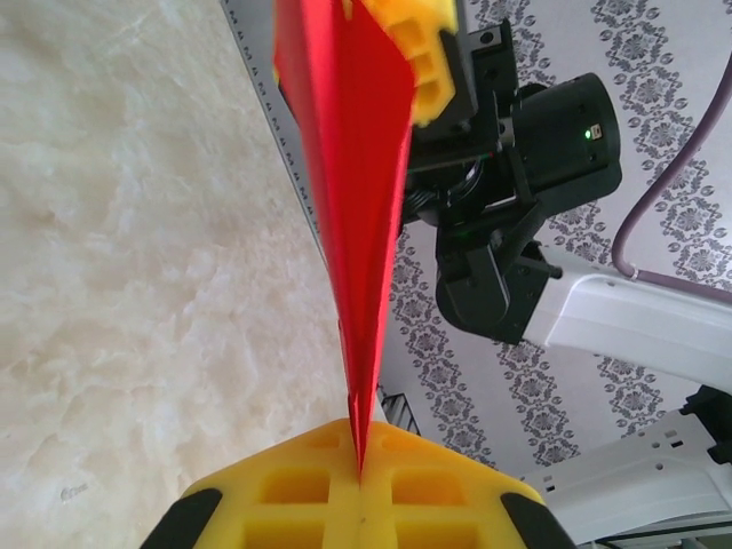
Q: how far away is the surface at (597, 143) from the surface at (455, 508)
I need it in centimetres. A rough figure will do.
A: 25 centimeters
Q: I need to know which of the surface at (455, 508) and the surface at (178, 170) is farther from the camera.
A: the surface at (178, 170)
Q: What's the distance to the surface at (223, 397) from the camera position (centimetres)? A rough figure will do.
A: 35 centimeters
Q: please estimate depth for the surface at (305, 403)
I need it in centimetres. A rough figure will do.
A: 46 centimeters
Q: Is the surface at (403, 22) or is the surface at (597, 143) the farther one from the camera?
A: the surface at (597, 143)
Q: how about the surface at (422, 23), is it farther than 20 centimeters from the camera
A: no
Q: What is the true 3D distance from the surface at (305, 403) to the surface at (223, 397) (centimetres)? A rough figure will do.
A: 13 centimeters
